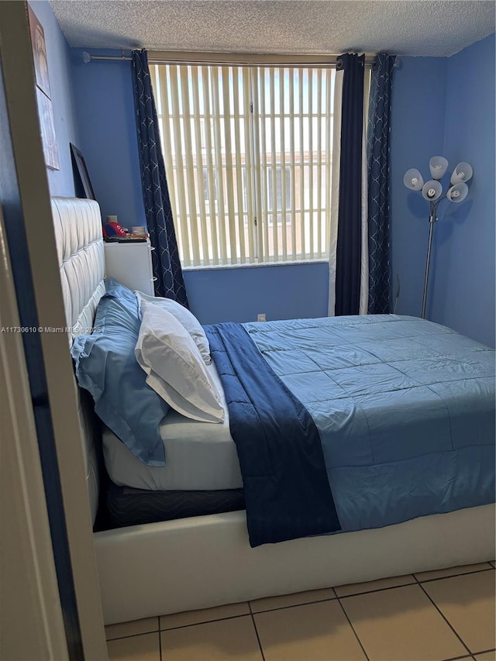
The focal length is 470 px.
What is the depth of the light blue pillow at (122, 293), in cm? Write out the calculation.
Edge pixels: (105, 285), (136, 301)
Physical size ≈ 20.0 cm
Apparent size = √((136 − 105)² + (301 − 285)²) = 35 px
Depth = focal length × physical size ÷ apparent size = 470 × 20.0 ÷ 35 = 268.6 cm
